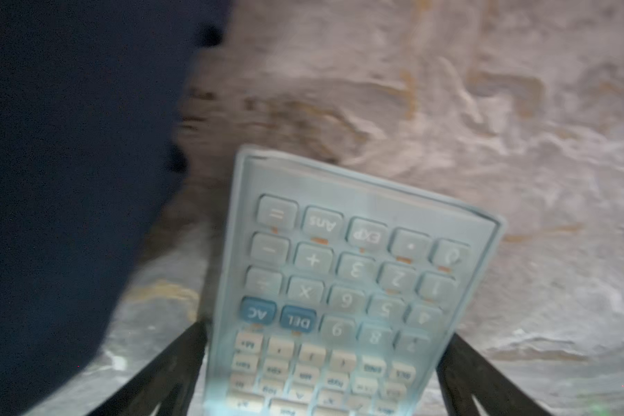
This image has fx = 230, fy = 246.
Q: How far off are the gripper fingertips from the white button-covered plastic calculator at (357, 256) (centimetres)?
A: I'd put it at 4.5 cm.
